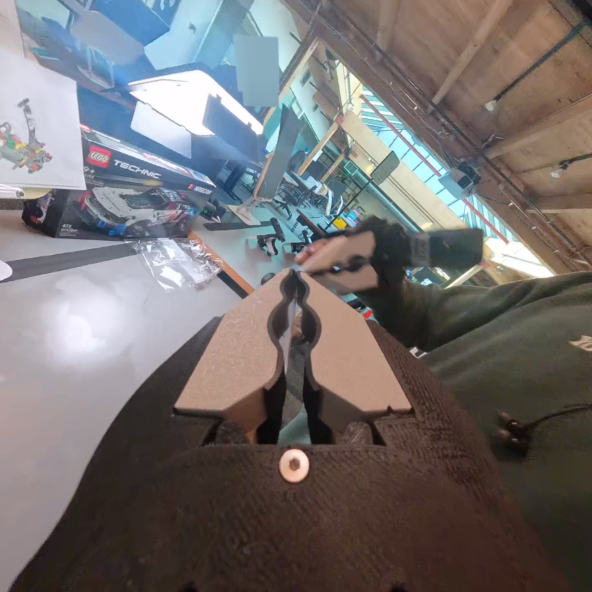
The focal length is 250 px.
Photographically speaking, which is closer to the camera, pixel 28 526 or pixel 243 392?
pixel 243 392

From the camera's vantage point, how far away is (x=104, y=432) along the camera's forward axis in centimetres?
41.4

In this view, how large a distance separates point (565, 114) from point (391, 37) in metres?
2.90

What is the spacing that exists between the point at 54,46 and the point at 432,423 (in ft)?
8.23

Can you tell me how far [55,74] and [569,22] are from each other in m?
3.73

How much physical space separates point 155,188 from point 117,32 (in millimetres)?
1594

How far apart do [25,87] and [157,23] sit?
1682 millimetres

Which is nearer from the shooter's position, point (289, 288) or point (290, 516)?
point (290, 516)

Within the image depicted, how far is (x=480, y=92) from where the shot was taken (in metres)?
3.46

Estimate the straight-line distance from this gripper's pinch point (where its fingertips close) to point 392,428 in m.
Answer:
0.11

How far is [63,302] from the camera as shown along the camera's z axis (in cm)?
51.2

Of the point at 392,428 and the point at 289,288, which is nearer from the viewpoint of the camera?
the point at 392,428

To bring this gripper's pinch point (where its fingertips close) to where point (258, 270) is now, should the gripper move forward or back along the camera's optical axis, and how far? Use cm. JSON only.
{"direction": "forward", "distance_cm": 94.2}

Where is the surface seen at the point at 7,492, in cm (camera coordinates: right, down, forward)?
(-36.1, 24.6, 31.0)

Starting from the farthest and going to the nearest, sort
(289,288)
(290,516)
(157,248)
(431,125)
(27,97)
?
(431,125)
(157,248)
(27,97)
(289,288)
(290,516)

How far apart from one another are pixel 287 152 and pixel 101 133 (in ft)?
3.37

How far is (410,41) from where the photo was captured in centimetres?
373.9

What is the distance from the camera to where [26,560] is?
28.8 cm

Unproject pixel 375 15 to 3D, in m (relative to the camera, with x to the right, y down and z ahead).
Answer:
(1.233, -4.350, 3.857)

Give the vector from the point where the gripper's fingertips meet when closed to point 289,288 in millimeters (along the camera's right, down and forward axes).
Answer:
(-3, 11, -29)

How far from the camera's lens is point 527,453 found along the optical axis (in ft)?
0.61

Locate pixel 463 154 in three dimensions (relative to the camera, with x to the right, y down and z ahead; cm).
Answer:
(303.4, -257.0, 449.6)

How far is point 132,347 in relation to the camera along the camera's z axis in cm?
54.6

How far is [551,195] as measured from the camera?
13.277 ft

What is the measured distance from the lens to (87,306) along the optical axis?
54.1cm

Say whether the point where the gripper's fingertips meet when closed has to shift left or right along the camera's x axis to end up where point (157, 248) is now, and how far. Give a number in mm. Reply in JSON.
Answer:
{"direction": "left", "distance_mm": 445}

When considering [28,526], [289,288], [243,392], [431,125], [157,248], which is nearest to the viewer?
[243,392]
